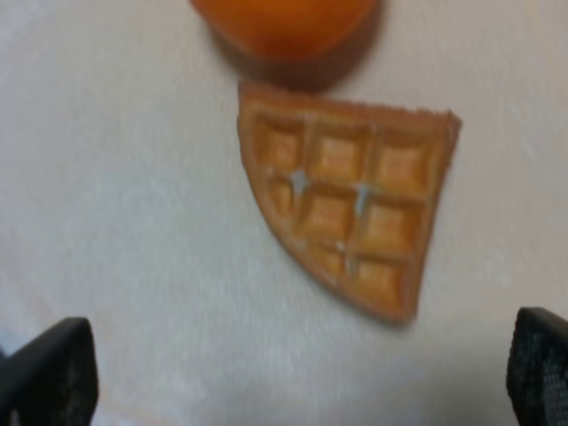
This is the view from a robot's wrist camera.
Query: Would the waffle make it through a 100 millimeters-wide passage? (yes/no)
Result: Yes.
Query: I'd like to know the distance between the orange seen at (284,18) and the waffle seen at (351,217).
Result: About 72 millimeters.
Query: please estimate depth for the waffle
Result: About 195 millimeters.
Query: I want to know how far the orange is from the camera.
Result: About 169 millimeters.
